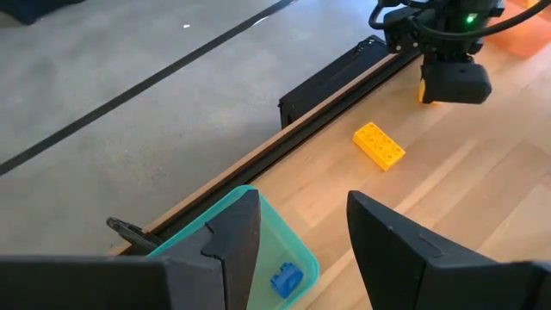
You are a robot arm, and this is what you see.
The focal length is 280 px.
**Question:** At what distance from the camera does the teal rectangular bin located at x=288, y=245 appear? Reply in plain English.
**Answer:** Measured from the camera, the teal rectangular bin located at x=288, y=245 is 319 mm away.

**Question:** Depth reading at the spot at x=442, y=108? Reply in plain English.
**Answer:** The spot at x=442, y=108 is at a depth of 425 mm.

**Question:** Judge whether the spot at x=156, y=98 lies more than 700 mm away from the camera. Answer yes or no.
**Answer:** Yes

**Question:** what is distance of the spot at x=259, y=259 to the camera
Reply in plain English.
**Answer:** The camera depth at the spot at x=259, y=259 is 331 mm.

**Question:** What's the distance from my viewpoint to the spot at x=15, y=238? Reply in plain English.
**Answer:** The camera sees the spot at x=15, y=238 at a depth of 1175 mm.

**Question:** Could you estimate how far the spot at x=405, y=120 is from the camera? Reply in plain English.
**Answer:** From the lens, the spot at x=405, y=120 is about 418 mm away.

